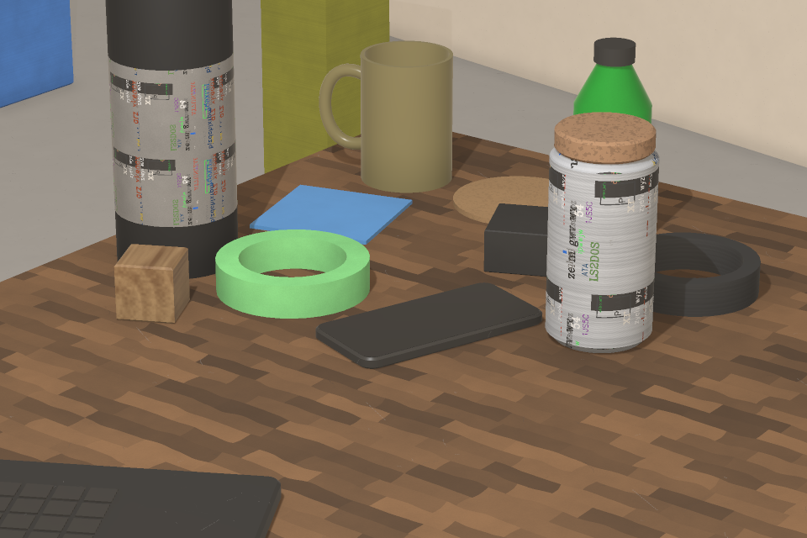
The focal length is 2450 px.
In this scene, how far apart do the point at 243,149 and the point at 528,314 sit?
307.4 cm

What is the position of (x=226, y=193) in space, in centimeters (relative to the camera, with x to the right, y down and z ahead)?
(-12.6, -5.3, 173.7)

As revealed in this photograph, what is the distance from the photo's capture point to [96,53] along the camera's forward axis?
5.28m

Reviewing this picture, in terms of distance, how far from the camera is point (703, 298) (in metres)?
1.67

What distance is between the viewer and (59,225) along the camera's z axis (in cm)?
431.1

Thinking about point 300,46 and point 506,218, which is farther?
point 300,46

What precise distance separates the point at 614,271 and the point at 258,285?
248 millimetres

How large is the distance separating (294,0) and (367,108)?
1.64 meters

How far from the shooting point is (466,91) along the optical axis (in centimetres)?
503.7

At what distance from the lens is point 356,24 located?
3.55m

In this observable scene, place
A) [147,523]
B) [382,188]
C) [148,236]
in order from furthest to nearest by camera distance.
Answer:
1. [382,188]
2. [148,236]
3. [147,523]

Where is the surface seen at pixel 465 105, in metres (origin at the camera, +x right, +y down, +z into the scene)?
(0.125, -0.331, 4.949)

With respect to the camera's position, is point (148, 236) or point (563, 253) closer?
point (563, 253)

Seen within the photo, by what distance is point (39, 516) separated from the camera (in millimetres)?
1376

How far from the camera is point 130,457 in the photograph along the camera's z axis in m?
1.47

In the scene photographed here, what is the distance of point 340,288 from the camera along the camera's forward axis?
66.04 inches

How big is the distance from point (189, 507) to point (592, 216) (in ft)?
1.16
